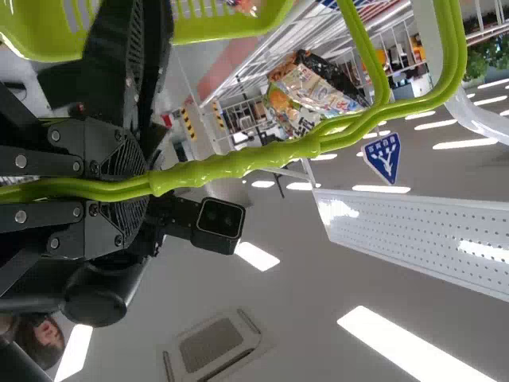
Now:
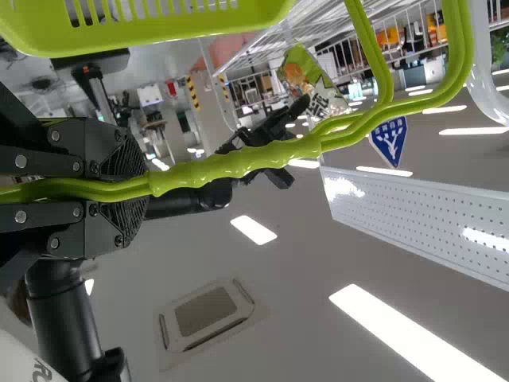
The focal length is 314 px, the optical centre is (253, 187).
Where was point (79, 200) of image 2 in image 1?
on the gripper
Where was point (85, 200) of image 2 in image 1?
on the gripper
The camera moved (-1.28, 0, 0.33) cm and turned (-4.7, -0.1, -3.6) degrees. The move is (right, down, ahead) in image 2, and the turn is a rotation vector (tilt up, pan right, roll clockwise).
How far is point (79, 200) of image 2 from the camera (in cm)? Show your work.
Same point in image 1: it moves with the camera, so can't triangulate
Depth by eye ~ 15.0 cm
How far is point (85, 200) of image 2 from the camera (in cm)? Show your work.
Same point in image 1: it moves with the camera, so can't triangulate
Depth by eye ~ 15.2 cm
